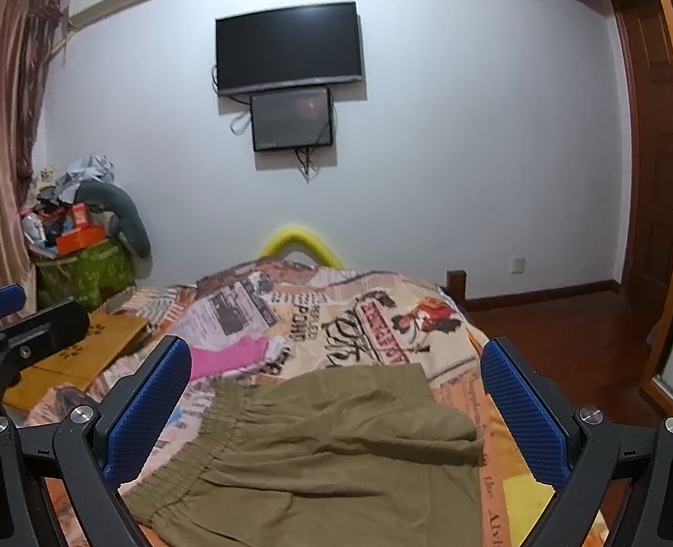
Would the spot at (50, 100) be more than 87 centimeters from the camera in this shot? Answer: Yes.
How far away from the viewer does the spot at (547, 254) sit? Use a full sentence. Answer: In camera coordinates, the spot at (547, 254) has a depth of 183.9 centimeters.
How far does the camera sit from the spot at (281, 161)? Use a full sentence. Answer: The spot at (281, 161) sits 168.5 centimeters from the camera.
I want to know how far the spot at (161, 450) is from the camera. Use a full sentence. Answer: Relative to the camera, the spot at (161, 450) sits at a depth of 38.7 centimeters.
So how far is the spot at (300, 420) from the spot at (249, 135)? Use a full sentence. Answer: Between the spot at (300, 420) and the spot at (249, 135), the distance is 155.7 centimeters.
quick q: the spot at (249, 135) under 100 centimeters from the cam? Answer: No.
